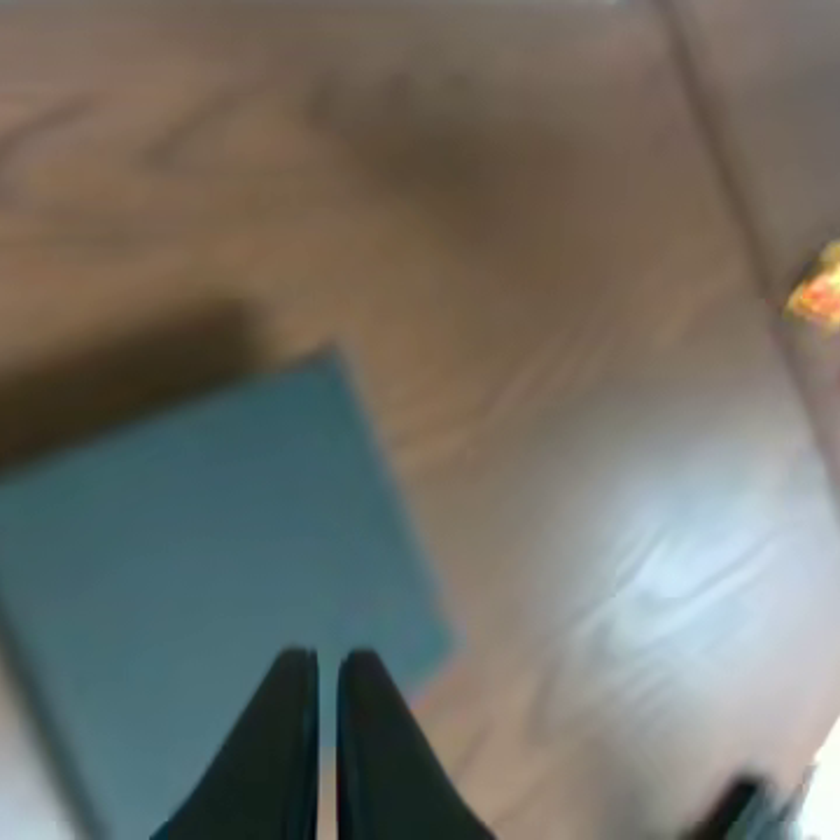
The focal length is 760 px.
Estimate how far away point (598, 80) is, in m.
0.74
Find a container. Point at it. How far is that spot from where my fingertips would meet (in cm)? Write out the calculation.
Where the fingertips would meet: at (316, 689), depth ≈ 9.5 cm
Container: at (190, 586), depth ≈ 33.7 cm
Ahead = object depth - fingertip depth = 33.7 - 9.5 = 24.2 cm
Right of the fingertips ≈ -5.9 cm
Down from the fingertips ≈ 4.0 cm
Total distance = √(ahead² + right² + down²) = √(24.2² + (-5.9)² + 4.0²) = 25.2 cm
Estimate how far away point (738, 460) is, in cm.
75.6
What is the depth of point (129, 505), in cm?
32.8
